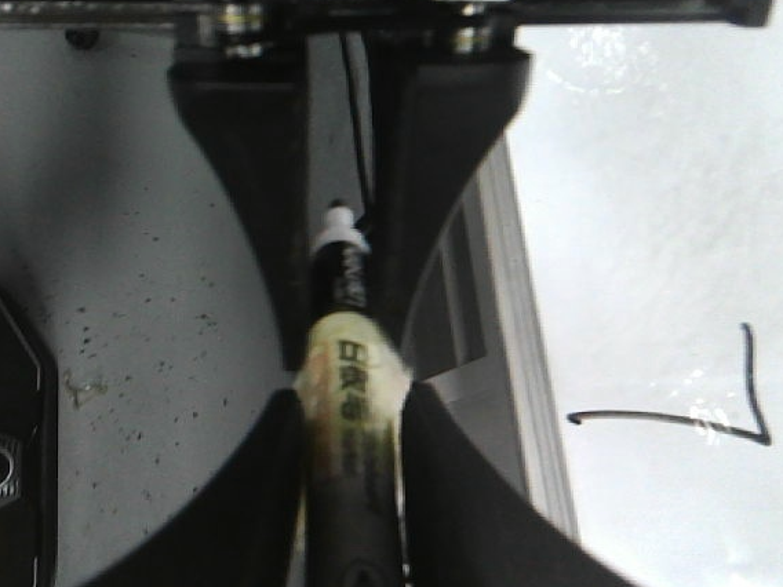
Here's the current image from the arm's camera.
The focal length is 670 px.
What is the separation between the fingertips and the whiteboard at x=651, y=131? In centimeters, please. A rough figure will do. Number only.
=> 25
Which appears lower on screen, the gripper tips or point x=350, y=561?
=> point x=350, y=561
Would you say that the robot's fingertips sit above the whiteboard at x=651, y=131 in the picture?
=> no
